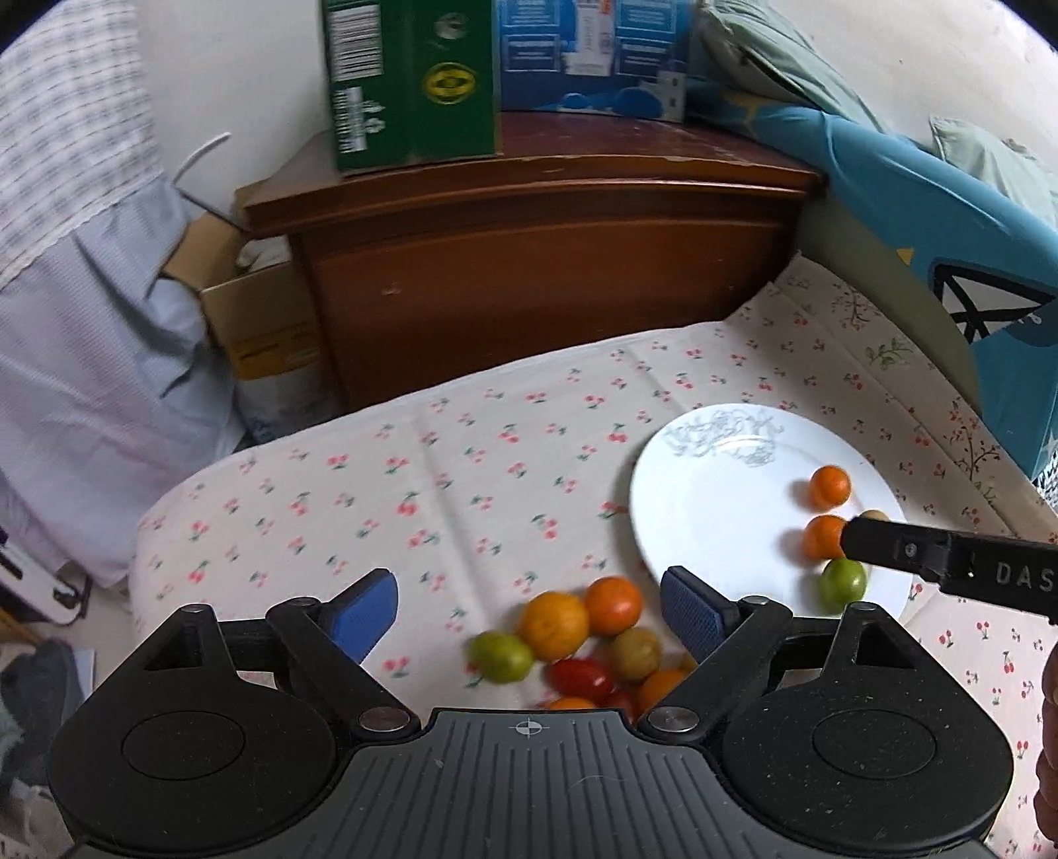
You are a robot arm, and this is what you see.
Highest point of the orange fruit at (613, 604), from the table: 2.3 cm
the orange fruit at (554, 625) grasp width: 3.5 cm
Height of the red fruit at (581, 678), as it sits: 1.7 cm
